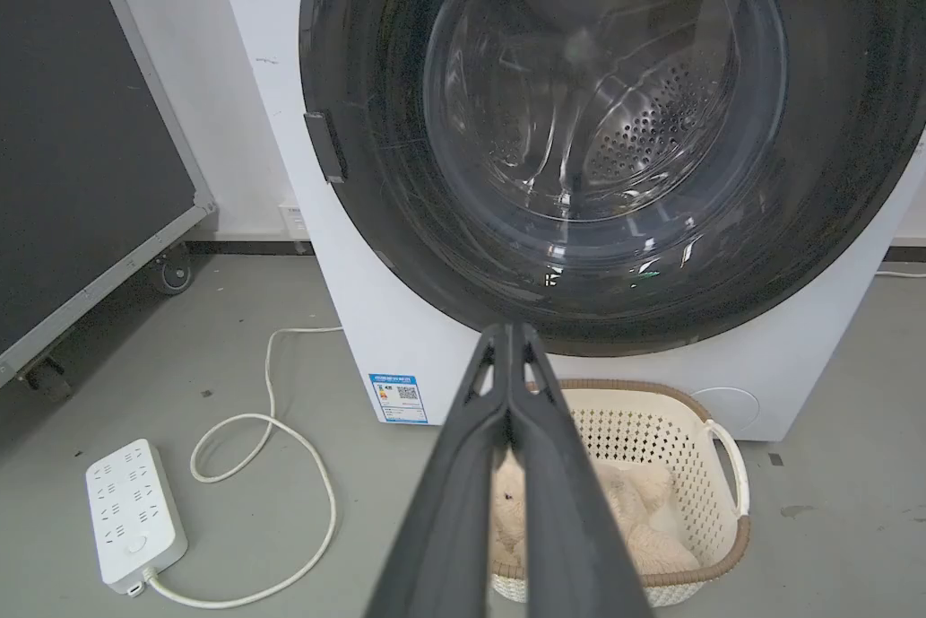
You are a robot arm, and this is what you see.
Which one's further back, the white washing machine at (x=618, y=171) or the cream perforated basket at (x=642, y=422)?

the cream perforated basket

